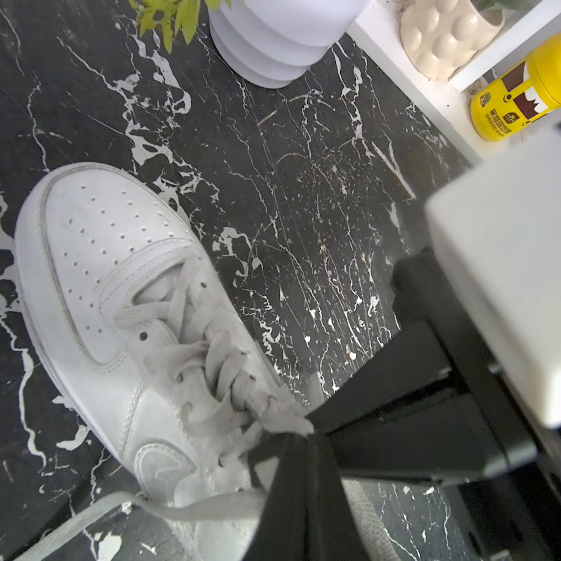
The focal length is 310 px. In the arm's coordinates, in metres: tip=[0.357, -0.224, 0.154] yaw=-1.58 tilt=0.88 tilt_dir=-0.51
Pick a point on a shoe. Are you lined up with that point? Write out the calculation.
Shoe: at (102, 272)
Going straight down, the gripper lands at: (268, 433)
Gap right in the picture: about -0.067 m
Gap up in the picture: about 0.065 m
Picture right, in the arm's axes = (cos(yaw), sin(yaw)) = (cos(-1.58), sin(-1.58)) = (-0.009, -1.000)
Picture up, in the arm's axes = (-sin(yaw), cos(yaw)) = (1.000, -0.009)
Move = gap right * picture right + gap up * picture up = -0.067 * (-0.009, -1.000) + 0.065 * (1.000, -0.009) = (0.066, 0.066) m
Goal = tip + move = (0.357, -0.224) + (0.066, 0.066) = (0.423, -0.158) m
Length of the move = sqrt(0.066^2 + 0.066^2) = 0.093 m
Lined up (within 0.02 m)? 0.093 >= 0.02, so no
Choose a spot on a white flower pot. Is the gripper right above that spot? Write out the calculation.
White flower pot: at (272, 43)
Going straight down, the gripper lands at: (268, 433)
Gap right in the picture: about 0.016 m
Gap up in the picture: about 0.245 m
Picture right, in the arm's axes = (cos(yaw), sin(yaw)) = (cos(-1.58), sin(-1.58)) = (-0.009, -1.000)
Picture up, in the arm's axes = (-sin(yaw), cos(yaw)) = (1.000, -0.009)
Move = gap right * picture right + gap up * picture up = 0.016 * (-0.009, -1.000) + 0.245 * (1.000, -0.009) = (0.245, -0.018) m
Goal = tip + move = (0.357, -0.224) + (0.245, -0.018) = (0.602, -0.242) m
Length of the move = sqrt(0.245^2 + (-0.018)^2) = 0.246 m
Lined up (within 0.02 m)? 0.246 >= 0.02, so no
